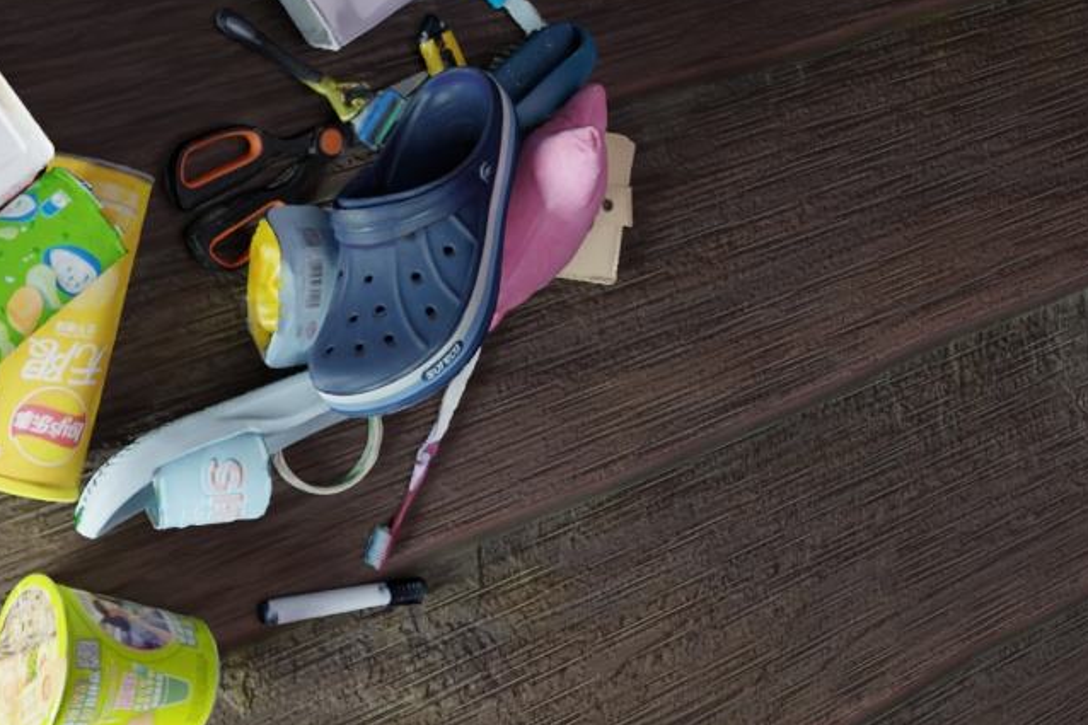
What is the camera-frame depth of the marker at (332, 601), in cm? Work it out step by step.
Edges: (258, 615), (427, 587)
True size across the line of sight ~ 12.2 cm
Size in pixels = sqrt((427 - 258)**2 + (615 - 587)**2) = 171 px
Focal length ~ 1560 px
Depth = focal length * true size / size in pixels = 1560 * 12.2 / 171 = 111.3 cm
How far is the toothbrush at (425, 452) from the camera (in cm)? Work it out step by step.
Edges: (479, 350), (370, 568)
True size across the line of sight ~ 17.8 cm
Size in pixels = sqrt((479 - 370)**2 + (568 - 350)**2) = 244 px
Depth = focal length * true size / size in pixels = 1560 * 17.8 / 244 = 113.8 cm
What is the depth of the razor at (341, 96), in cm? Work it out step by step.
Edges: (214, 18), (404, 108)
True size across the line of sight ~ 14.5 cm
Size in pixels = sqrt((404 - 214)**2 + (108 - 18)**2) = 210 px
Depth = focal length * true size / size in pixels = 1560 * 14.5 / 210 = 107.7 cm
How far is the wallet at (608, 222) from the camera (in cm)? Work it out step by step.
Edges: (633, 141), (585, 283)
True size across the line of sight ~ 11.4 cm
Size in pixels = sqrt((633 - 585)**2 + (283 - 141)**2) = 150 px
Depth = focal length * true size / size in pixels = 1560 * 11.4 / 150 = 118.6 cm
